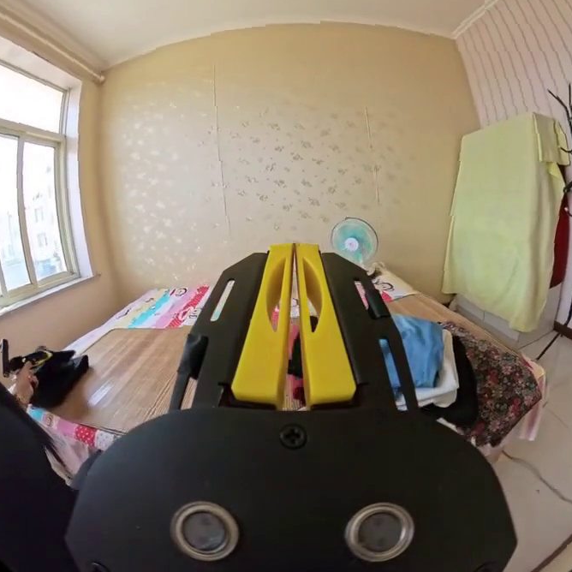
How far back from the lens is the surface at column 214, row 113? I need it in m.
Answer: 1.689 m.
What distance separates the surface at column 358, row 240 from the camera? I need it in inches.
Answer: 68.0 in.
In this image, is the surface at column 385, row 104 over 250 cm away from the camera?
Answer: No.
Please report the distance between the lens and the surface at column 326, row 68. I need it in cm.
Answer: 153.6 cm.
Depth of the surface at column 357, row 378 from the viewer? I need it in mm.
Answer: 66 mm.
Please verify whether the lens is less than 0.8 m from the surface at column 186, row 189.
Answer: No.
